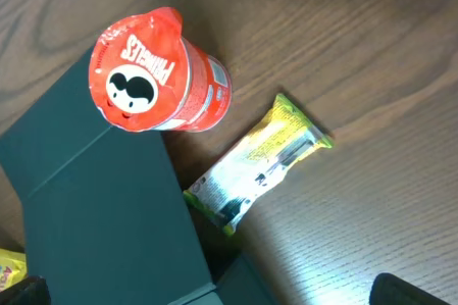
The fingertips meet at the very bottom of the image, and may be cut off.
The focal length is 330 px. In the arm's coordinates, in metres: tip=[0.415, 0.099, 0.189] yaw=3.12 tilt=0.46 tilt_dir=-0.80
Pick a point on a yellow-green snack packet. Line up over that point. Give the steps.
Yellow-green snack packet: pixel (284, 139)
Going straight down, the gripper lands at: (284, 196)
Offset right in the picture: about 0.002 m
Offset up in the picture: about 0.048 m
Picture right, in the arm's axes = (cos(yaw), sin(yaw)) = (cos(3.12), sin(3.12)) = (-1.000, 0.022)
Picture up, in the arm's axes = (-sin(yaw), cos(yaw)) = (-0.022, -1.000)
Move = offset right * picture right + offset up * picture up = 0.002 * (-1.000, 0.022) + 0.048 * (-0.022, -1.000) = (-0.003, -0.048) m
Goal = tip + move = (0.415, 0.099) + (-0.003, -0.048) = (0.412, 0.051) m
Distance to move = sqrt((-0.003)^2 + (-0.048)^2) = 0.048 m
Lined up already (within 0.02 m)? 0.048 >= 0.02, so no
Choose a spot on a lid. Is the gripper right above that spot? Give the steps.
Lid: pixel (139, 73)
Going straight down, the gripper lands at: (284, 196)
Offset right in the picture: about -0.079 m
Offset up in the picture: about 0.087 m
Picture right, in the arm's axes = (cos(yaw), sin(yaw)) = (cos(3.12), sin(3.12)) = (-1.000, 0.022)
Picture up, in the arm's axes = (-sin(yaw), cos(yaw)) = (-0.022, -1.000)
Move = offset right * picture right + offset up * picture up = -0.079 * (-1.000, 0.022) + 0.087 * (-0.022, -1.000) = (0.077, -0.089) m
Goal = tip + move = (0.415, 0.099) + (0.077, -0.089) = (0.492, 0.010) m
Distance to move = sqrt(0.077^2 + (-0.089)^2) = 0.118 m
Lined up (within 0.02 m)? 0.118 >= 0.02, so no
